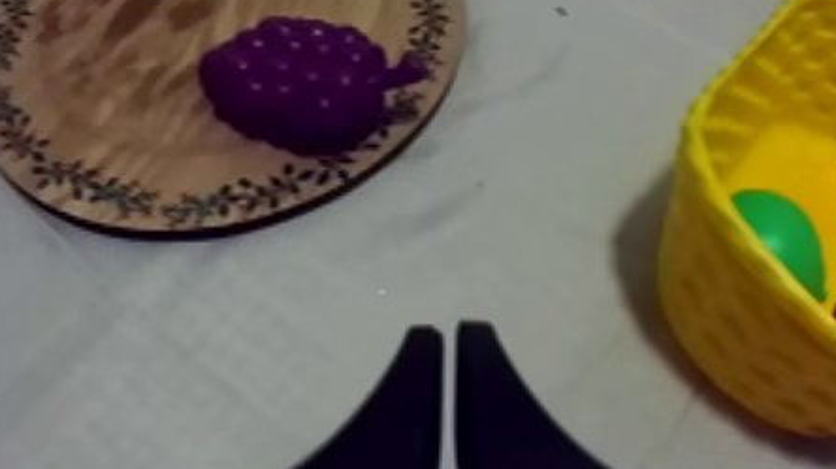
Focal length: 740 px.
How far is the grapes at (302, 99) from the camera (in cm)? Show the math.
Physical span ≈ 6.4 cm
Edges: (285, 149), (330, 21)
Span in pixels = √((330 - 285)² + (149 - 21)²) = 136 px
Depth = focal length · physical span / span in pixels = 740 · 6.4 / 136 = 34.8 cm
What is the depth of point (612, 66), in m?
0.42
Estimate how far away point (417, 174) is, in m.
0.36
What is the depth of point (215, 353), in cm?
29.2
